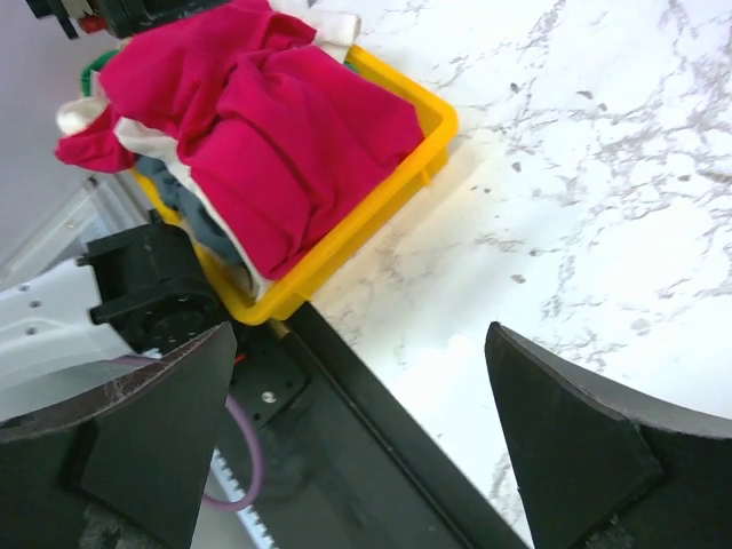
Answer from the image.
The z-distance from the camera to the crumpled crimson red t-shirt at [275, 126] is 12.6 inches.
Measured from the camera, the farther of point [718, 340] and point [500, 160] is point [500, 160].
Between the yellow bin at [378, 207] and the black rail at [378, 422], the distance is 6.8 inches.
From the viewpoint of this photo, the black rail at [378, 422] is 14.2 inches away.
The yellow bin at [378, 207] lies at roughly 14.1 inches from the camera.
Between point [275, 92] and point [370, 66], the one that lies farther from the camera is point [370, 66].
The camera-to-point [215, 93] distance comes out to 14.5 inches.
